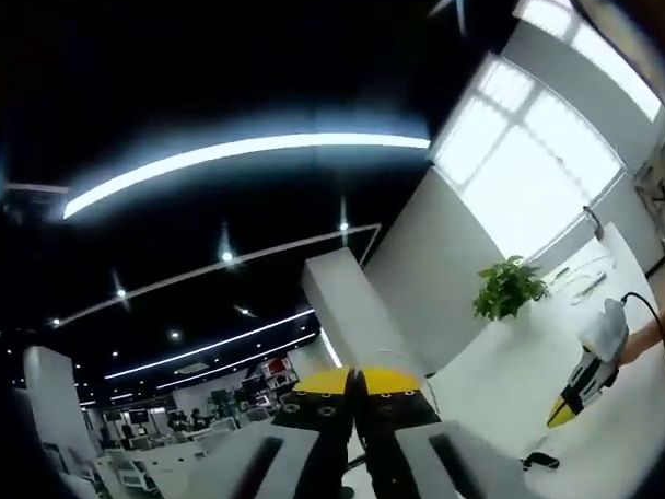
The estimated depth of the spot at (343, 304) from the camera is 2.958 m.
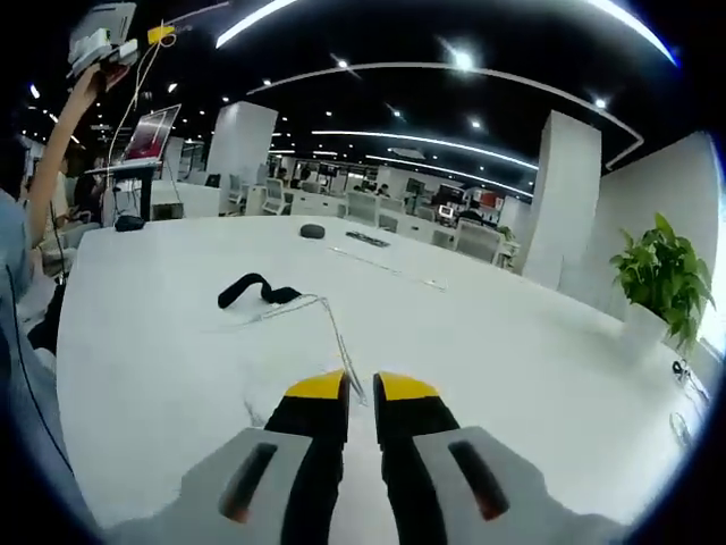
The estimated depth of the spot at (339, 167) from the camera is 4.915 m.
